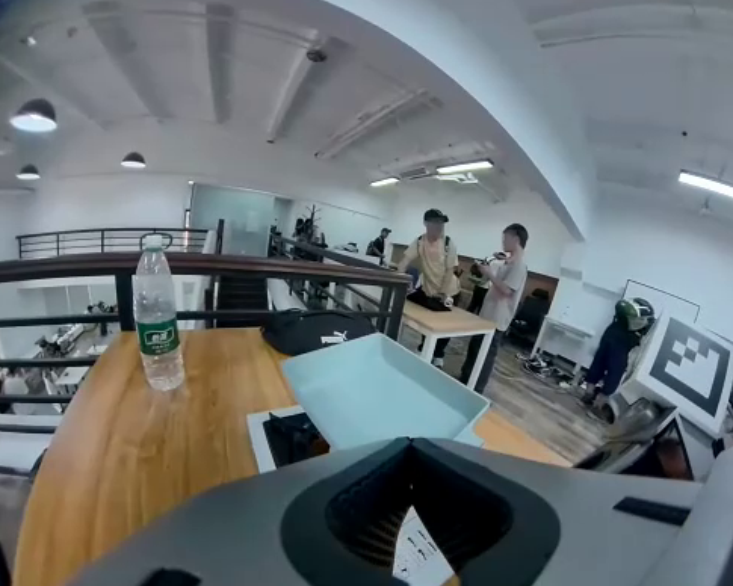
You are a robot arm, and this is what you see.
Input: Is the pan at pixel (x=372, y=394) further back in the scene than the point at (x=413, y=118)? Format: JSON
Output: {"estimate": false}
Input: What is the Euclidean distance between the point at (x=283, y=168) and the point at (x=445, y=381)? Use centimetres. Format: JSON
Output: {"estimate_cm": 619}
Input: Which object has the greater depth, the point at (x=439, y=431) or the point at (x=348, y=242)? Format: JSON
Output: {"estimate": "point at (x=348, y=242)"}
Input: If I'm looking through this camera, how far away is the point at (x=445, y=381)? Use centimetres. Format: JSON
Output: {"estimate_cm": 25}
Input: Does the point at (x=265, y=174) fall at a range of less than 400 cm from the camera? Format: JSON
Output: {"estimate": false}
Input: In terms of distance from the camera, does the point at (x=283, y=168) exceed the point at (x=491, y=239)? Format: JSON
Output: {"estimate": true}
